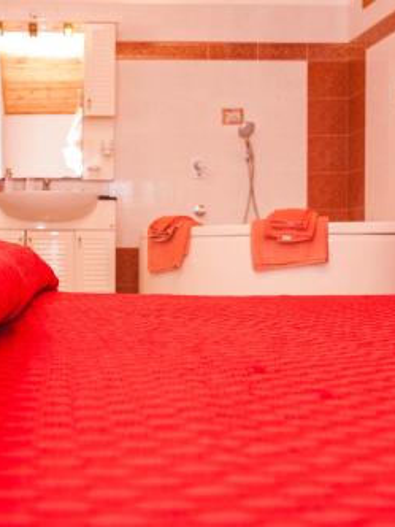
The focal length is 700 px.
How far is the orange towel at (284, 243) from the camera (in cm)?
337.7
